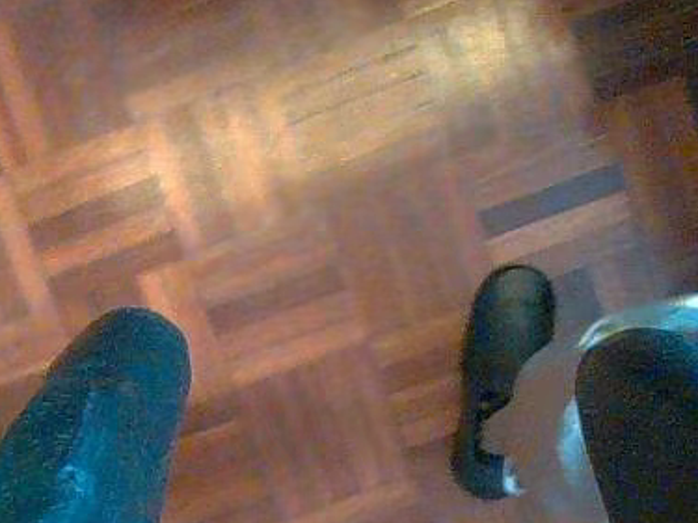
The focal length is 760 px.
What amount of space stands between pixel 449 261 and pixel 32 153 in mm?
373

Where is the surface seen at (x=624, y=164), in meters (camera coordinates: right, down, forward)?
(0.232, -0.080, 0.649)

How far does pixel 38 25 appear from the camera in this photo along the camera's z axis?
663mm

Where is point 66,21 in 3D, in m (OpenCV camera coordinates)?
(-0.244, -0.206, 0.662)

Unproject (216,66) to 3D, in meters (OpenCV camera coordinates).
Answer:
(-0.113, -0.165, 0.657)

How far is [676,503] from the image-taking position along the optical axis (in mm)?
77

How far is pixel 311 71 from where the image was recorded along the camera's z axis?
25.84 inches

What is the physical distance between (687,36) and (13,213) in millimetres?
594

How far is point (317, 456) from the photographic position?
2.134ft

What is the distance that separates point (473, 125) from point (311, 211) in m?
0.155

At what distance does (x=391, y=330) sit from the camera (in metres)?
0.650

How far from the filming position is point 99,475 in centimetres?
6.4

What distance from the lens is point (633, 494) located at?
0.289 ft

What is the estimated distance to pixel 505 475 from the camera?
0.627 m

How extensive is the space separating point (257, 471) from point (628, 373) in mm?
595

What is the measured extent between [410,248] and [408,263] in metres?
0.013

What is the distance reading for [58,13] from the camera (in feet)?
2.174

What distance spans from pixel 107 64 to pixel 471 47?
0.311 meters
